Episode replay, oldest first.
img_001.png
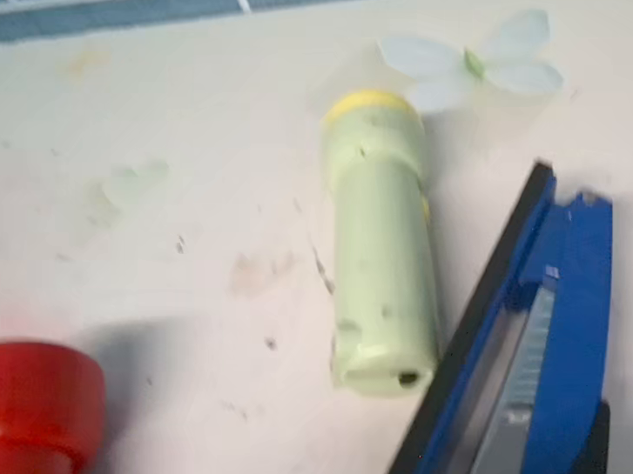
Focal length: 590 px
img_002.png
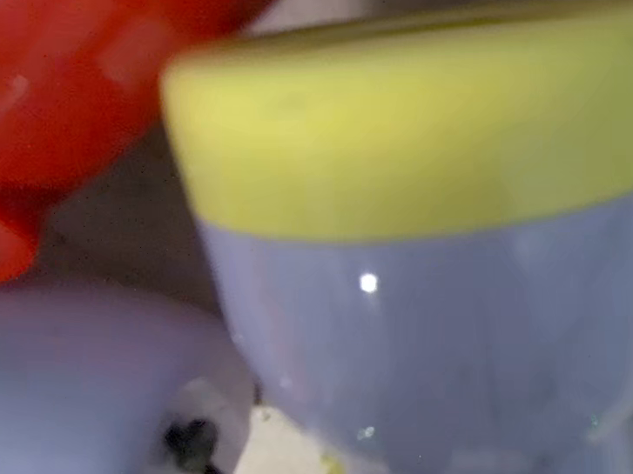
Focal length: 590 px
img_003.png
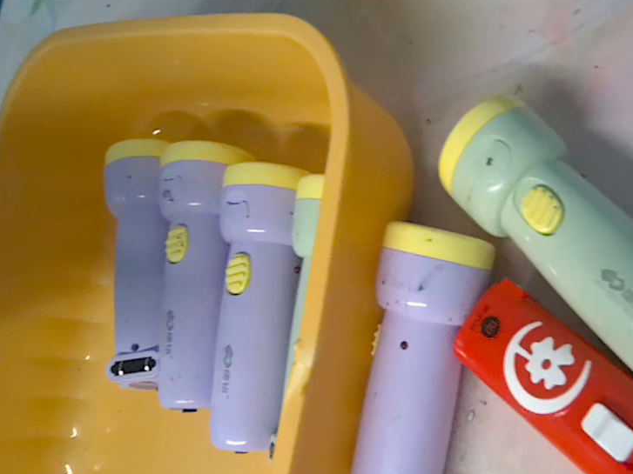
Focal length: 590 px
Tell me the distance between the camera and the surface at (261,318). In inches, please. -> 11.1 inches
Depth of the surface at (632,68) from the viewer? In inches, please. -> 8.7 inches
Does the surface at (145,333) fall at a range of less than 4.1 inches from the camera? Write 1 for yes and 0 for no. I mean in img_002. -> 1
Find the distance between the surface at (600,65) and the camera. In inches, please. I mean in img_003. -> 9.1 inches
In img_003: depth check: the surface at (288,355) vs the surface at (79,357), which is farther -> The surface at (79,357)
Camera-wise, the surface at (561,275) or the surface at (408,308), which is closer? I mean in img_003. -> The surface at (561,275)
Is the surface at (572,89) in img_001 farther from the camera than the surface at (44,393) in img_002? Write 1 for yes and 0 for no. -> 1
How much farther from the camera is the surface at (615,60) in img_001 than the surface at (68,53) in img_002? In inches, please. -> 9.7 inches
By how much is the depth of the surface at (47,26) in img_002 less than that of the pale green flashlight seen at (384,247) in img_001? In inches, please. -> 6.1 inches
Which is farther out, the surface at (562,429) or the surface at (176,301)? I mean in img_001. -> The surface at (176,301)
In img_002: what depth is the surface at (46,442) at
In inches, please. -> 2.9 inches
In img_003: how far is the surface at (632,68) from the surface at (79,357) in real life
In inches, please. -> 13.8 inches
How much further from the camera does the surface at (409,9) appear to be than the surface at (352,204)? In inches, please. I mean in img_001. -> 6.4 inches
